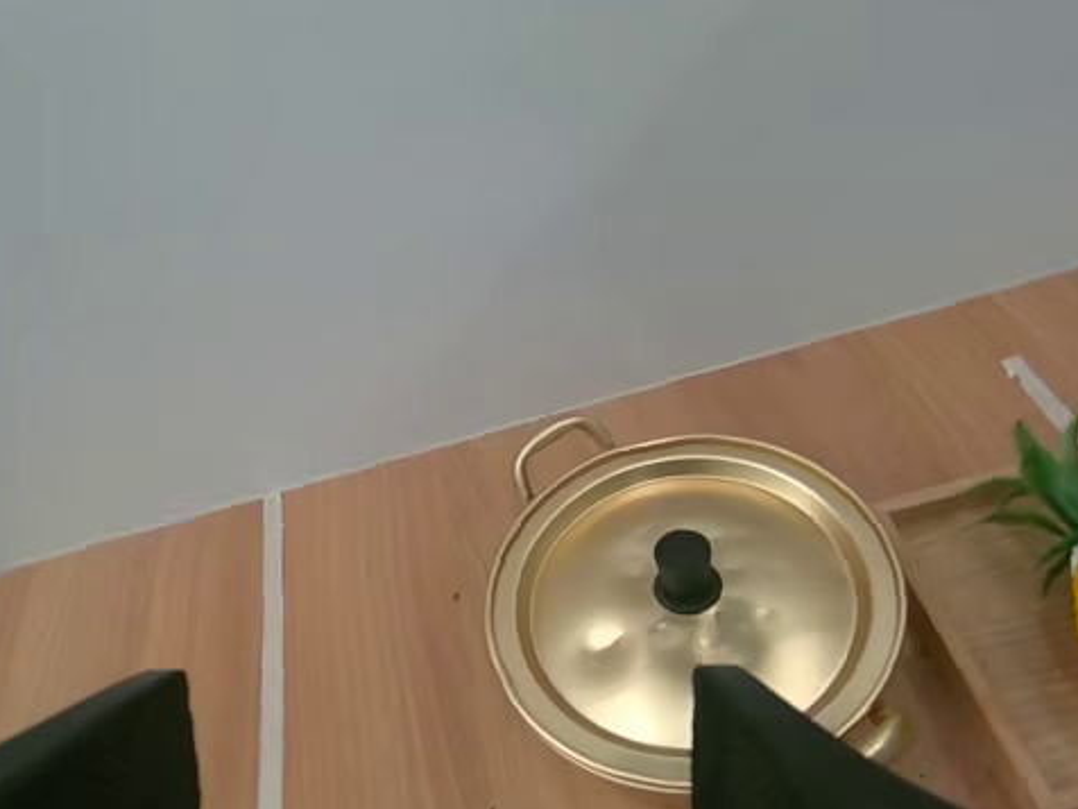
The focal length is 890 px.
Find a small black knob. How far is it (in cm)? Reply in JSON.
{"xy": [689, 583], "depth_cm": 34.8}
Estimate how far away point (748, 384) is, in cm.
54.3
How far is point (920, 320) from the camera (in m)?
0.548
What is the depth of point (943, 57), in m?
0.435
